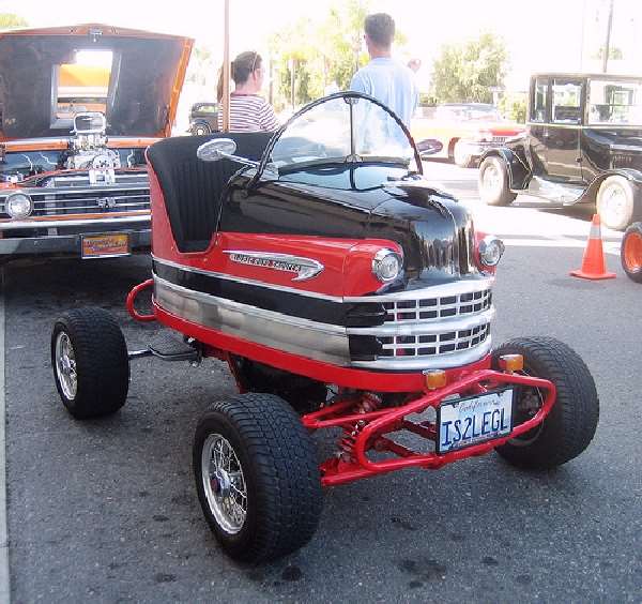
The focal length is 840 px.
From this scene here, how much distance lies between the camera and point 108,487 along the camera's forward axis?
12.7 feet

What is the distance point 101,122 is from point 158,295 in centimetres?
383

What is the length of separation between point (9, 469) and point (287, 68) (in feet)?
174

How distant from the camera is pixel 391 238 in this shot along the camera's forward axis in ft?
10.9

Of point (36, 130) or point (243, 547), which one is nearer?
point (243, 547)

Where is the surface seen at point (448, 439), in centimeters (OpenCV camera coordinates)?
(49, 53, 324)

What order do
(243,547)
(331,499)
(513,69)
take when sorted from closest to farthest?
(243,547), (331,499), (513,69)

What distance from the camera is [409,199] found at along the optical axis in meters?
3.46

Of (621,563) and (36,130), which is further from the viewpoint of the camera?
(36,130)

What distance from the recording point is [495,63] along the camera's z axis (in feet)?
163

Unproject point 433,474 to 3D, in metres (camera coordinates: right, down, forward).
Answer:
(0.54, 0.83, 4.03)

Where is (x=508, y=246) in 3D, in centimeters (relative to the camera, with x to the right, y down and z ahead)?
(233, -68, 1046)

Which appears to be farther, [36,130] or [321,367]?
[36,130]

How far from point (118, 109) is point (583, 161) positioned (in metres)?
6.76

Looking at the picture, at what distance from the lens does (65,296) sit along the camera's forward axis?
24.9 ft

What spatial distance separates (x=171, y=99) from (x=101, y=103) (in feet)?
2.88

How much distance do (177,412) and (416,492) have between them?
1.61m

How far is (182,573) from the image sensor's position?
3.18m

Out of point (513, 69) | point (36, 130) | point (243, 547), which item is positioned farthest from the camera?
point (513, 69)

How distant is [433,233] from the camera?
3.34m

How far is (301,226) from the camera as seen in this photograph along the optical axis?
11.6ft

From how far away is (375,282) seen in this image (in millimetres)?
3221

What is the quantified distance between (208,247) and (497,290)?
453cm
